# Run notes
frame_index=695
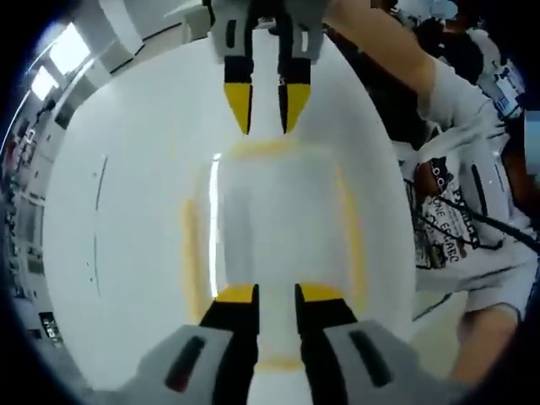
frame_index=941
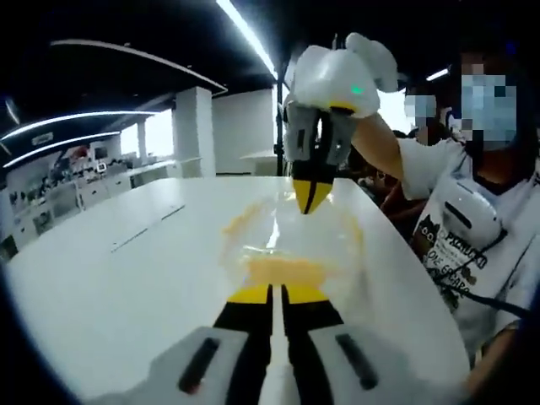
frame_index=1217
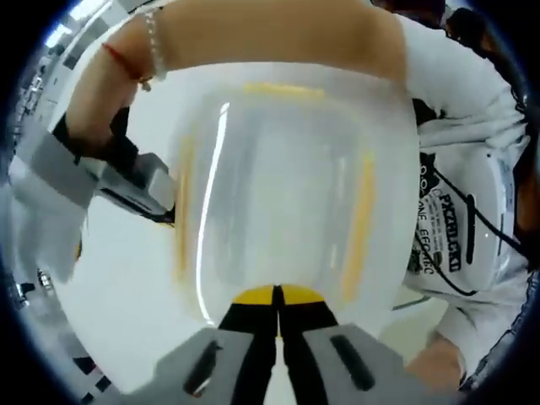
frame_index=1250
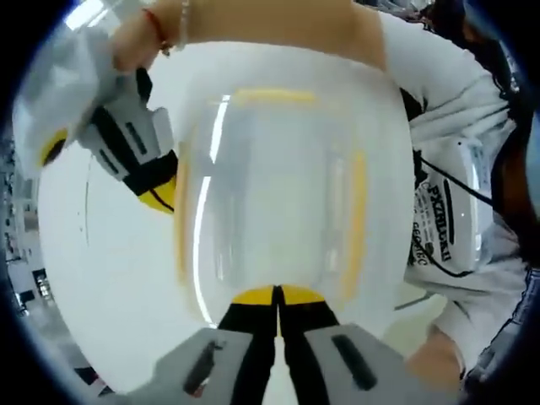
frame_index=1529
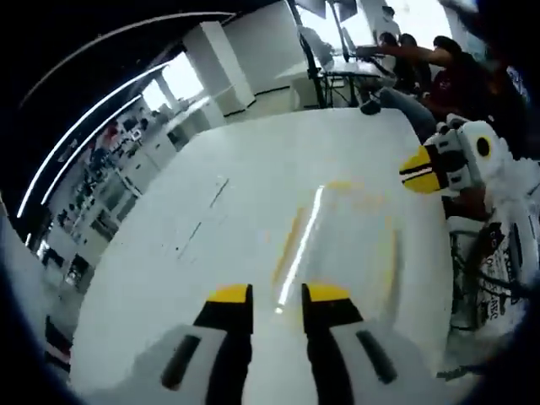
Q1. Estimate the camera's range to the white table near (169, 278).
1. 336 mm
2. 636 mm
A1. 1

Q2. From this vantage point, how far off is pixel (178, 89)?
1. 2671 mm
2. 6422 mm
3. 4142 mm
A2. 3

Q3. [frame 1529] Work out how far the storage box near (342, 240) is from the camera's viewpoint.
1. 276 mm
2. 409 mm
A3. 1

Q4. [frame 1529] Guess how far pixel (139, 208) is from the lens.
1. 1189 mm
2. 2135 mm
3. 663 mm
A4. 3

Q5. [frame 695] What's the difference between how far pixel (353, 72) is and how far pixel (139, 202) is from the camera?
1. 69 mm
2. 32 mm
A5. 1

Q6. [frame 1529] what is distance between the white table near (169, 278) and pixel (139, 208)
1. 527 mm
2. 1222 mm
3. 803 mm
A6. 1

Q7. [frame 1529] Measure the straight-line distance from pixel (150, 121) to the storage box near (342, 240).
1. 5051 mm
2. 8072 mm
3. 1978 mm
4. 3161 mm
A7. 1

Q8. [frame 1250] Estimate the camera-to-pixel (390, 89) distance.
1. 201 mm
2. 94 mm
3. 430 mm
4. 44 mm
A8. 1

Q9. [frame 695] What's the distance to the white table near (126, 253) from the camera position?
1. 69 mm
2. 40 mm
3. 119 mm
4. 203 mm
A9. 4

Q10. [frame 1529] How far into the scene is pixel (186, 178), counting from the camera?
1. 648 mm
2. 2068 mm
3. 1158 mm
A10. 1

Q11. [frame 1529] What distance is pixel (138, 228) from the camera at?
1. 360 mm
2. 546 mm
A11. 2

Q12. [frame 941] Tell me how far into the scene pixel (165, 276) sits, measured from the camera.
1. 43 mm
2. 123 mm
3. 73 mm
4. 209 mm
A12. 4

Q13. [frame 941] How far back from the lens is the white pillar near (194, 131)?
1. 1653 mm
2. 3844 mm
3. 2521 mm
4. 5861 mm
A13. 2

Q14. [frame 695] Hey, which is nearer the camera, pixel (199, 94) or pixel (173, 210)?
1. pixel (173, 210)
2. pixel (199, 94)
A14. 1

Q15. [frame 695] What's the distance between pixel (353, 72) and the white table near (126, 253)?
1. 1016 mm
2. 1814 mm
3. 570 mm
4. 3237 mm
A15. 3

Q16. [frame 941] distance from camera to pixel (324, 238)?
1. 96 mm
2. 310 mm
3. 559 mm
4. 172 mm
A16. 2

